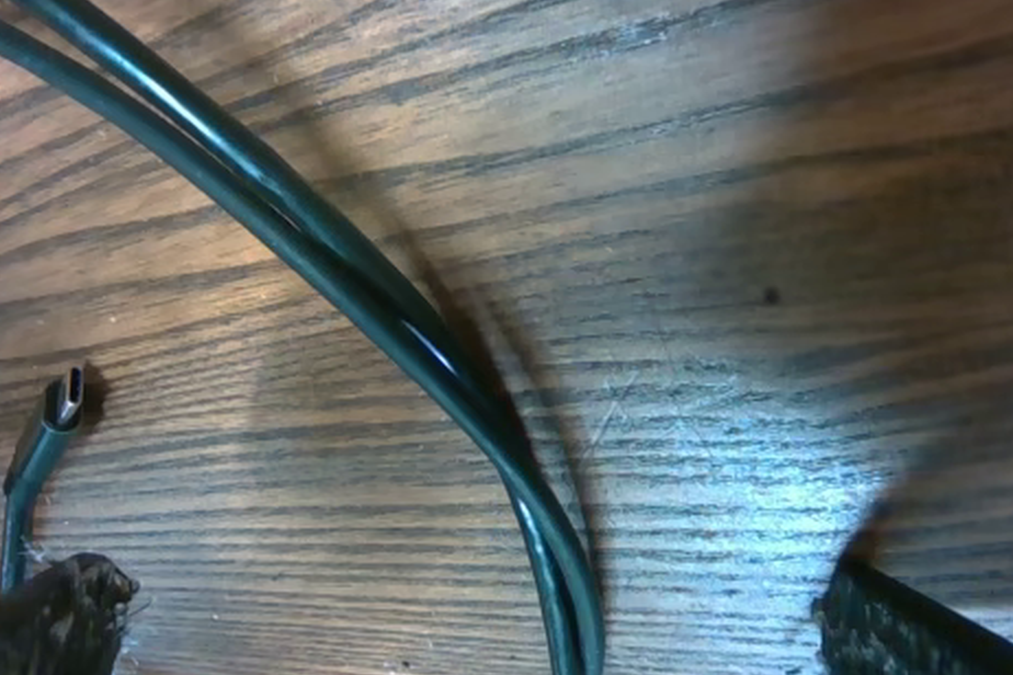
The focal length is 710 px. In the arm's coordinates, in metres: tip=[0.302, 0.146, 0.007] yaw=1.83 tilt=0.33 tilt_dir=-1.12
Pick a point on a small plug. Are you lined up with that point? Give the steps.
Small plug: pixel (69, 404)
Where the gripper would land: (508, 534)
Offset right in the picture ≈ -0.084 m
Offset up in the picture ≈ 0.005 m
Picture right, in the arm's axes = (cos(yaw), sin(yaw)) = (cos(1.83), sin(1.83)) = (-0.256, 0.967)
Picture up, in the arm's axes = (-sin(yaw), cos(yaw)) = (-0.967, -0.256)
Move = offset right × picture right + offset up × picture up = -0.084 × (-0.256, 0.967) + 0.005 × (-0.967, -0.256) = (0.017, -0.083) m
Goal = tip + move = (0.302, 0.146) + (0.017, -0.083) = (0.319, 0.063) m
Length of the move = √(0.017² + (-0.083)²) = 0.085 m
Lined up (within 0.02 m)? 0.085 ≥ 0.02, so no
